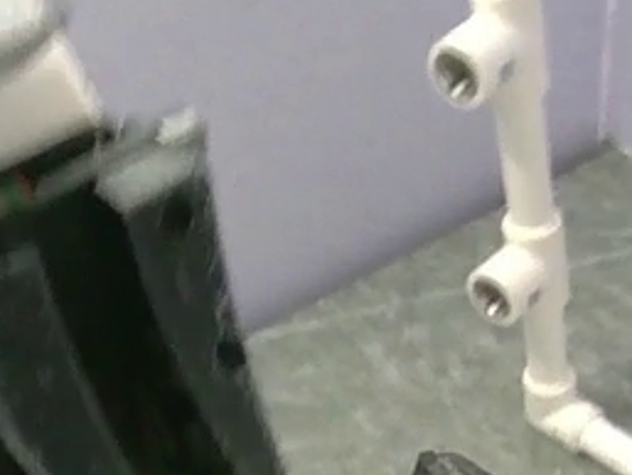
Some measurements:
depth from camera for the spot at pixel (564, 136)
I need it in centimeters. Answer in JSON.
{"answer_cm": 99.2}
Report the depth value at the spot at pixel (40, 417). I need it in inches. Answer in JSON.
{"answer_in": 7.8}
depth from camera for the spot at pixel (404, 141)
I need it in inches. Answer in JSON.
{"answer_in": 35.6}
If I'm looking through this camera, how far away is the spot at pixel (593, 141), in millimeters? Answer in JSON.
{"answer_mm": 1013}
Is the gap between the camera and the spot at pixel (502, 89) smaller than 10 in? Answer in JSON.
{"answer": false}
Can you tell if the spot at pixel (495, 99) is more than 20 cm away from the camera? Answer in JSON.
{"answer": true}
